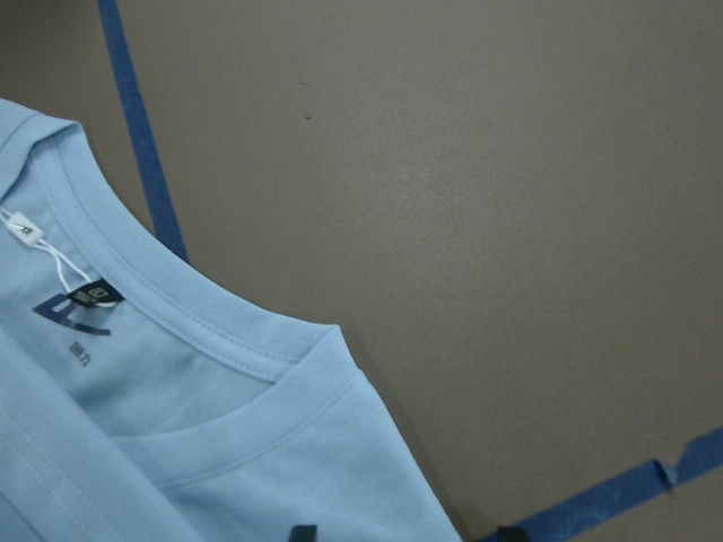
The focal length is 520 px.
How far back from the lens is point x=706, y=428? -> 16.9cm
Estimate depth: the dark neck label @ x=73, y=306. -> 20.5cm
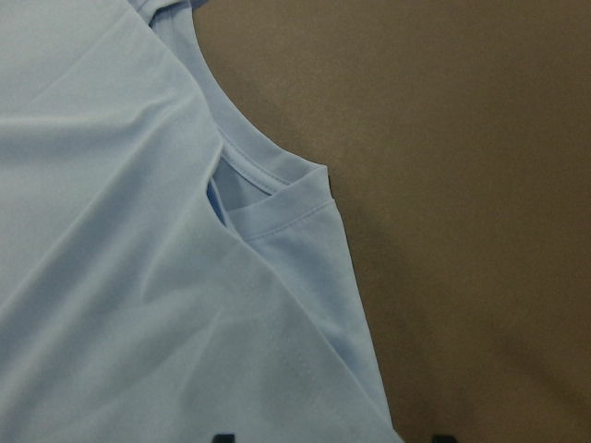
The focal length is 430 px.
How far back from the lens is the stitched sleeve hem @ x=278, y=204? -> 21.1cm
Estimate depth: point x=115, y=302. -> 20.9cm
